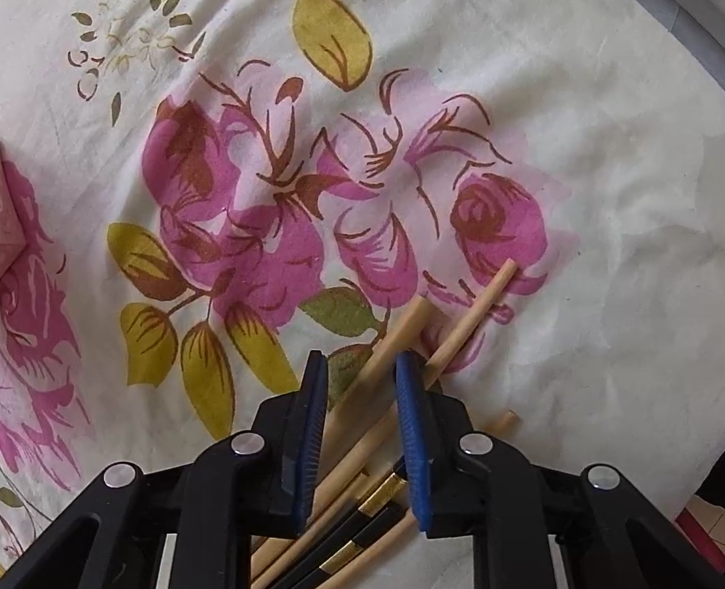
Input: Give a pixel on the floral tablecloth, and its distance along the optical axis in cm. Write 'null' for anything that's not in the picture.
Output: [637, 225], 12 cm
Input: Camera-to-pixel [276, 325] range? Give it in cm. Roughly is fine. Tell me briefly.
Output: The camera sees pixel [276, 325] at a depth of 13 cm.
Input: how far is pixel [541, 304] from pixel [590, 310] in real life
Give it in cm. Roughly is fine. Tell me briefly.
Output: Measured in 3D, the distance from pixel [590, 310] to pixel [541, 304] is 2 cm.
